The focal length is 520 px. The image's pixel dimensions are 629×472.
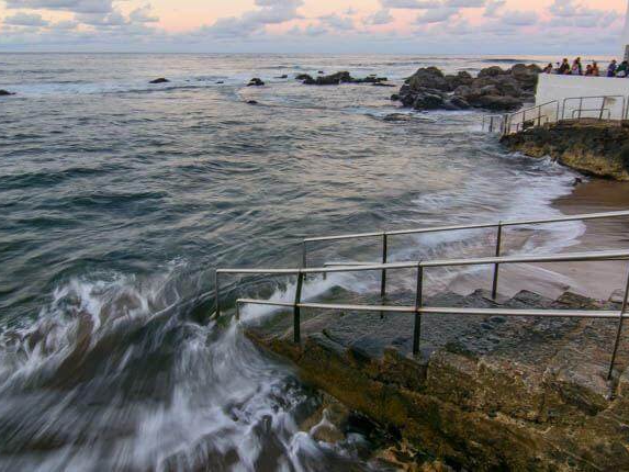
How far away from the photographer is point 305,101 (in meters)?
44.5

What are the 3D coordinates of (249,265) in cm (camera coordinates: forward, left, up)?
(984, 123, -55)

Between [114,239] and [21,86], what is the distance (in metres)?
53.9

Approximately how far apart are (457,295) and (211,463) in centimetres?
314

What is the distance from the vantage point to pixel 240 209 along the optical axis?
1333cm

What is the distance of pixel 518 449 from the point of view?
12.5 ft

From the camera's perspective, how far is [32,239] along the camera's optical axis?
1097 cm

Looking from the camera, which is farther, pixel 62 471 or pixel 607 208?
pixel 607 208

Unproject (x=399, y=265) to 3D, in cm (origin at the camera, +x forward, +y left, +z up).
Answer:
(444, -72, -25)

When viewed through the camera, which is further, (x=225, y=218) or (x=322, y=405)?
(x=225, y=218)

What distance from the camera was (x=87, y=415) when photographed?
5.62m

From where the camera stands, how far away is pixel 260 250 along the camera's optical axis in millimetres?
10510

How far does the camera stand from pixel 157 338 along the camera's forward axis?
716 centimetres

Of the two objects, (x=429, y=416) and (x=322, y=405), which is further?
(x=322, y=405)

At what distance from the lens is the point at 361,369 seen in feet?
15.4

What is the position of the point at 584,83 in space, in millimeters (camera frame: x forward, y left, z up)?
(19821, -10326, 5816)

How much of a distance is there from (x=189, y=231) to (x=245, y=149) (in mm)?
10939

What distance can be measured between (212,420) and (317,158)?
15.8 metres

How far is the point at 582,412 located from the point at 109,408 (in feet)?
15.4

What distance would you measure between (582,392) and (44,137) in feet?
84.7

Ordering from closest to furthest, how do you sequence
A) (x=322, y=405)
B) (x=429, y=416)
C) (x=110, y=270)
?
(x=429, y=416)
(x=322, y=405)
(x=110, y=270)

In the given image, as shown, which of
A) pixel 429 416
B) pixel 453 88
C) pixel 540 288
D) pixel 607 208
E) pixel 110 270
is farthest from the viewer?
pixel 453 88

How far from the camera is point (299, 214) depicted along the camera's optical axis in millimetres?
12857
